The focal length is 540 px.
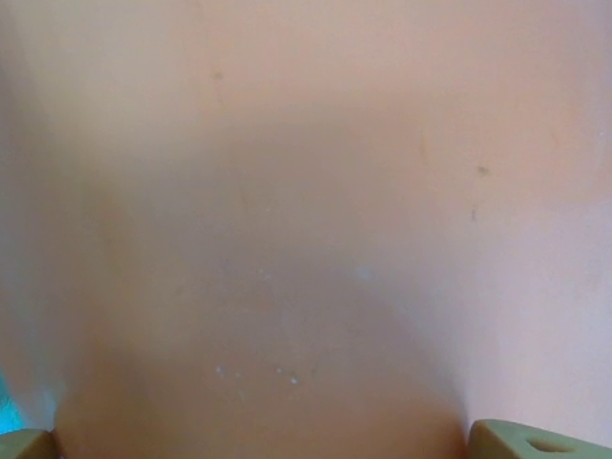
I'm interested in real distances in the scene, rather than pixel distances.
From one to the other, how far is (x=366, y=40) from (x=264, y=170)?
3.2 cm

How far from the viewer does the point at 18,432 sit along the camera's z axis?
0.082 m

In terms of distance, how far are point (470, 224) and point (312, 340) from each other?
43 millimetres

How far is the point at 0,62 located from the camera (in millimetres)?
87

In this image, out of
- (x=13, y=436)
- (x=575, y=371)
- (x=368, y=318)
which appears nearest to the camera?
(x=13, y=436)

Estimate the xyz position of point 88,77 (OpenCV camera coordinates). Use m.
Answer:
(-0.037, -0.026, 0.087)

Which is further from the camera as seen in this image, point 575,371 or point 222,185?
point 575,371

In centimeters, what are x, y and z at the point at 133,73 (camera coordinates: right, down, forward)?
(-2.9, -2.7, 8.9)

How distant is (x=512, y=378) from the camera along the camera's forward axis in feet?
0.395

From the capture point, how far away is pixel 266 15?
0.096m

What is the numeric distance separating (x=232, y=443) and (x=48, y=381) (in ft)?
0.118

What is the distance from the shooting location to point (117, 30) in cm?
8.9

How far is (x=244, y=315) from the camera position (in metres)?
0.094

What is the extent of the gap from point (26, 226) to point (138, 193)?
0.022 meters

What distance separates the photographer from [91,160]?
8.8 centimetres

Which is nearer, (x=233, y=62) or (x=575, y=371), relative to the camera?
(x=233, y=62)

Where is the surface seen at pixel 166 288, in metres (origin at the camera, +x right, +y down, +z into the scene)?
(-0.024, 0.010, 0.090)

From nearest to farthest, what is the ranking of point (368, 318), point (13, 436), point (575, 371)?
point (13, 436) → point (368, 318) → point (575, 371)

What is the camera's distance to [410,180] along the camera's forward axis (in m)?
0.108

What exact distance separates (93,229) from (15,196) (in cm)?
1.6

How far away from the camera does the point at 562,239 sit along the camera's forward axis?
0.132m
